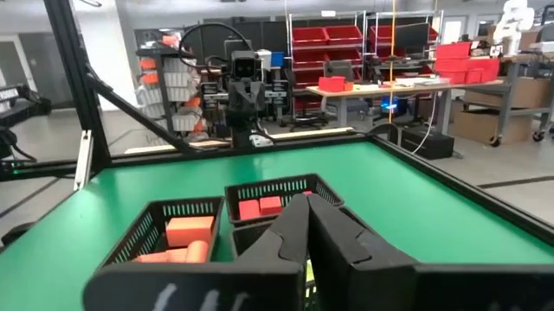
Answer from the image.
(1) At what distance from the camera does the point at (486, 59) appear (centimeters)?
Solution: About 254.3 centimeters.
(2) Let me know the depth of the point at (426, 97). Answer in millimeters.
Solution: About 3298 millimeters.
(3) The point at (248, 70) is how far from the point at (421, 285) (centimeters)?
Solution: About 56.6 centimeters.
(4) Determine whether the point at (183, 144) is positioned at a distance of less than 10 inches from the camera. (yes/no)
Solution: No.
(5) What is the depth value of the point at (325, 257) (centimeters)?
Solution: About 7.6 centimeters.
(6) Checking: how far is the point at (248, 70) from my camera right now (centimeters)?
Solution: About 56.0 centimeters.
